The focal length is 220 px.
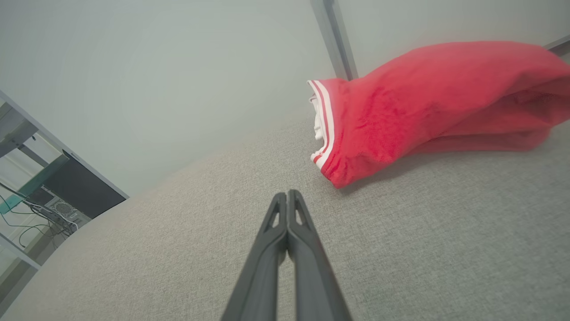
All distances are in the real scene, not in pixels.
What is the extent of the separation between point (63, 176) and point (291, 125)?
4.236 ft

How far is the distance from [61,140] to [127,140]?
0.681 ft

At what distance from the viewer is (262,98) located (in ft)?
2.333

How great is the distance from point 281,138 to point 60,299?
1.464ft

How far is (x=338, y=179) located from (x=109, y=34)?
708 millimetres

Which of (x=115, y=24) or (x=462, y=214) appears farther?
(x=115, y=24)

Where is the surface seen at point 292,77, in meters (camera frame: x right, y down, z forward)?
(0.025, -0.254, 0.684)

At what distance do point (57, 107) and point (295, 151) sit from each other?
2.568 ft

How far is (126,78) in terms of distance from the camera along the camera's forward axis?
0.627 m

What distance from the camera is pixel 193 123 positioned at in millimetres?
734

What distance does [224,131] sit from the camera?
760mm

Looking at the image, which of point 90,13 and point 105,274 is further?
point 90,13

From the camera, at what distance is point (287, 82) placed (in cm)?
69.0

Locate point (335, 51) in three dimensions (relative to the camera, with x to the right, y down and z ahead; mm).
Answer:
(152, -321, 657)

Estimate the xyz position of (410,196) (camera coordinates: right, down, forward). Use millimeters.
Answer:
(106, 31, 184)

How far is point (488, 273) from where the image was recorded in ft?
0.424

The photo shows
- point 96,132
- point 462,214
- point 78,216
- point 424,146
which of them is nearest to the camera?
point 462,214

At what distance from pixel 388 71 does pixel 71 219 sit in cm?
147.3

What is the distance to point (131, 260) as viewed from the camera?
0.305m

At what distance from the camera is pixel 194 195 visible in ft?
1.146

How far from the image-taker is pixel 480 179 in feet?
0.547

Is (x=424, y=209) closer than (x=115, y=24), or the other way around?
(x=424, y=209)

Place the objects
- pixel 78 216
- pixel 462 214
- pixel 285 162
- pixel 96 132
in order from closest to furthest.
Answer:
pixel 462 214
pixel 285 162
pixel 96 132
pixel 78 216
